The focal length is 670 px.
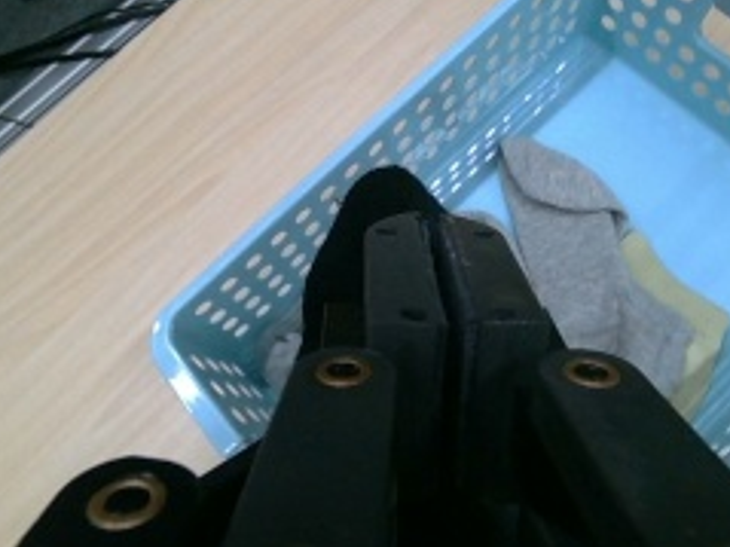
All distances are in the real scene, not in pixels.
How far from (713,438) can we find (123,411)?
0.30 metres

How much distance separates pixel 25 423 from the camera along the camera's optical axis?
14.58 inches

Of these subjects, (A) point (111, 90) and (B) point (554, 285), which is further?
(A) point (111, 90)

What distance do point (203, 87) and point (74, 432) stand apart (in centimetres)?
21.4

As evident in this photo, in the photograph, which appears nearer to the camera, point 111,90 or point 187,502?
point 187,502

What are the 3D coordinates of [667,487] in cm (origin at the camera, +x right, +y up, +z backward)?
(2.7, -1.9, -5.8)

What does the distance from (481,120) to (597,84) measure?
0.07 meters

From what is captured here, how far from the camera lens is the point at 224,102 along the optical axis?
40.5 cm

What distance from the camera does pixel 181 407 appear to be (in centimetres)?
35.8

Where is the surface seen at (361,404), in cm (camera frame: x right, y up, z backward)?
(0.0, -1.4, -7.1)

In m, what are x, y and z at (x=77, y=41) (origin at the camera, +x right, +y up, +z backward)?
(-0.526, 0.427, -1.228)

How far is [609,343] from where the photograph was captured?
31.2 cm

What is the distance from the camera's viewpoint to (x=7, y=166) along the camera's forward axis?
16.39 inches

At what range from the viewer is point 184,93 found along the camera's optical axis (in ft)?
1.35

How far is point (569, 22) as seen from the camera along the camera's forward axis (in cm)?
35.3

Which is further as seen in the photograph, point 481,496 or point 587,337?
point 587,337

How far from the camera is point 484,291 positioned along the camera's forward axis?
0.301ft

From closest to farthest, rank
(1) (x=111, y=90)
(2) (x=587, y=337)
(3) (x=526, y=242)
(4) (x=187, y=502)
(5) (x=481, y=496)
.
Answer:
(4) (x=187, y=502)
(5) (x=481, y=496)
(2) (x=587, y=337)
(3) (x=526, y=242)
(1) (x=111, y=90)

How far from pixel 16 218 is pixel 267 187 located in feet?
0.51

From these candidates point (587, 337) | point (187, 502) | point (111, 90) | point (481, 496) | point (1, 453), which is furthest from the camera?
point (111, 90)

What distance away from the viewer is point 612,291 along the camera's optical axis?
31.5cm

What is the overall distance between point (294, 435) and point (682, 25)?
0.33 metres

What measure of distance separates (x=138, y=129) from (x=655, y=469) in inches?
15.74
